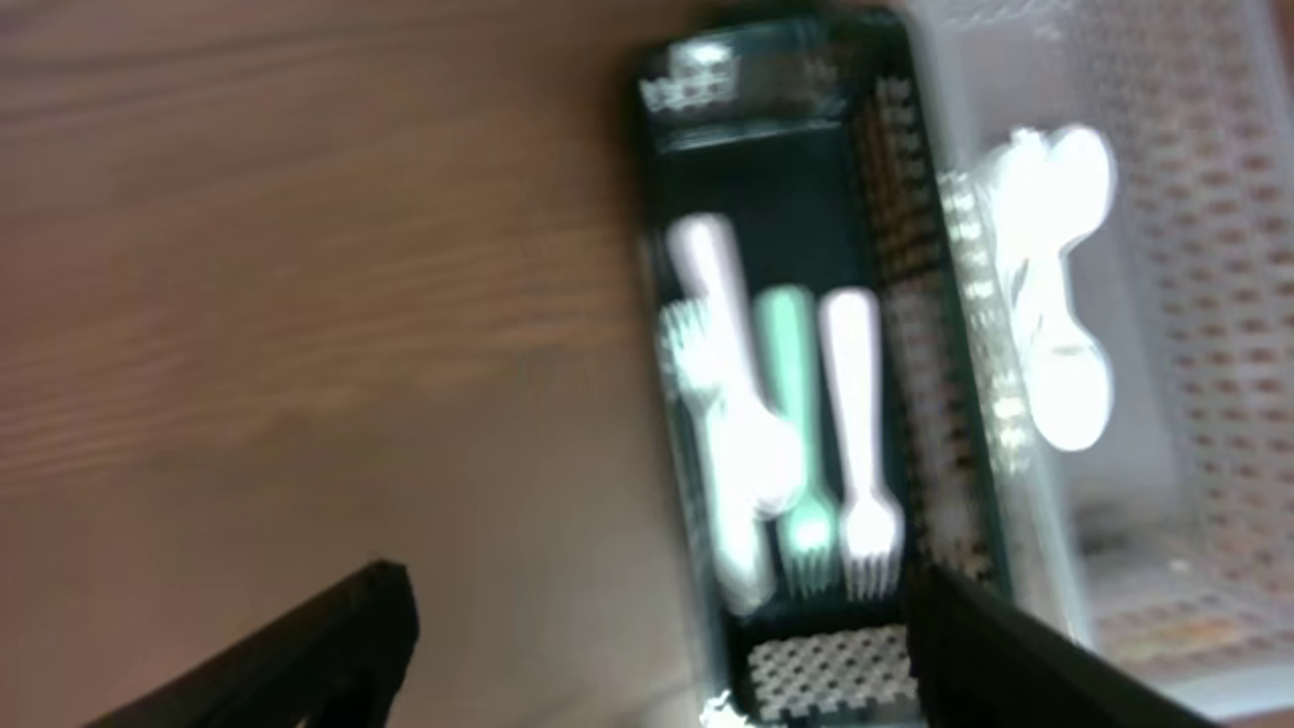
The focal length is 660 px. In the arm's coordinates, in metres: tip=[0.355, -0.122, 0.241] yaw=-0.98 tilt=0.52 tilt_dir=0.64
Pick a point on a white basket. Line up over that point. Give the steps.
White basket: pixel (1153, 516)
Where the gripper would land: (659, 458)
Gap right in the picture ≈ 0.258 m
Gap up in the picture ≈ -0.026 m
Picture right, in the arm's axes = (cos(yaw), sin(yaw)) = (cos(-0.98), sin(-0.98)) = (0.557, -0.830)
Picture up, in the arm's axes = (-sin(yaw), cos(yaw)) = (0.830, 0.557)
Move = gap right × picture right + gap up × picture up = 0.258 × (0.557, -0.830) + (-0.026) × (0.830, 0.557) = (0.122, -0.229) m
New position = tip + move = (0.355, -0.122) + (0.122, -0.229) = (0.477, -0.351) m
Distance to move = √(0.122² + (-0.229)²) = 0.259 m
Lined up before the move (within 0.02 m)? 0.259 ≥ 0.02, so no
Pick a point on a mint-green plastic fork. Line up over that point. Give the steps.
Mint-green plastic fork: pixel (783, 306)
Where the gripper would land: (659, 458)
Gap right in the picture ≈ 0.064 m
Gap up in the picture ≈ 0.081 m
Picture right, in the arm's axes = (cos(yaw), sin(yaw)) = (cos(-0.98), sin(-0.98)) = (0.557, -0.830)
Picture up, in the arm's axes = (-sin(yaw), cos(yaw)) = (0.830, 0.557)
Move = gap right × picture right + gap up × picture up = 0.064 × (0.557, -0.830) + 0.081 × (0.830, 0.557) = (0.103, -0.008) m
New position = tip + move = (0.355, -0.122) + (0.103, -0.008) = (0.458, -0.130) m
Distance to move = √(0.103² + (-0.008)²) = 0.103 m
Lined up before the move (within 0.02 m)? 0.103 ≥ 0.02, so no
